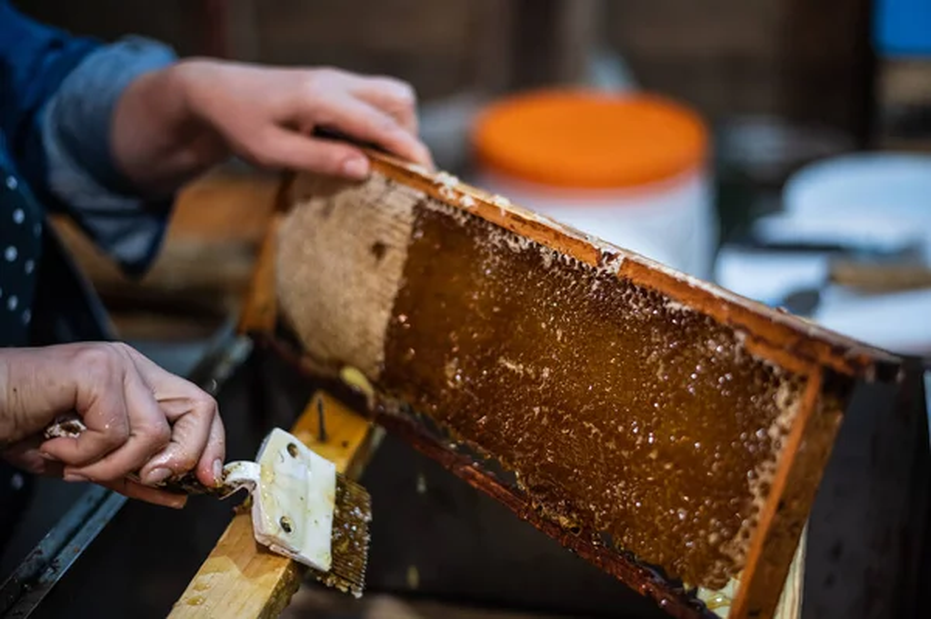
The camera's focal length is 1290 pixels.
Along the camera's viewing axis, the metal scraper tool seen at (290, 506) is 79.2cm out.
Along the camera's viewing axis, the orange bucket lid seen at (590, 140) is 130.9cm out.
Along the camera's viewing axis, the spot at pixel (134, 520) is 87.5cm out.
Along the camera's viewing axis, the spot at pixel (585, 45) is 178.6cm out.
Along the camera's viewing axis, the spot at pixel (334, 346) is 96.4cm out.
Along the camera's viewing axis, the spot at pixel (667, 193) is 127.4cm out.
